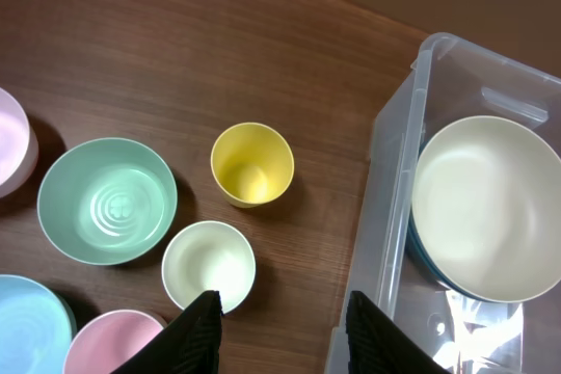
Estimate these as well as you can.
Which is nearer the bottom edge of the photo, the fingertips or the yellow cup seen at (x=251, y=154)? The fingertips.
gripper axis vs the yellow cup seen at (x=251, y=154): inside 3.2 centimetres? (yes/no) No.
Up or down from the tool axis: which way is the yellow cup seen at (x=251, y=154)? Down.
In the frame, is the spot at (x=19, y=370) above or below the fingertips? Below.
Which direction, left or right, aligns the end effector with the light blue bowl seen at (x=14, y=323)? Left.
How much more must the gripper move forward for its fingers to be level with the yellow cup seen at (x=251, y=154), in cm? 27.7 centimetres.
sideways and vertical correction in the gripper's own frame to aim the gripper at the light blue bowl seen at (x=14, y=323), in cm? Left 25.4 centimetres and down 17.8 centimetres.
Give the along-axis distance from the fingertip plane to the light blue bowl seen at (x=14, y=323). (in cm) 15.2 centimetres.
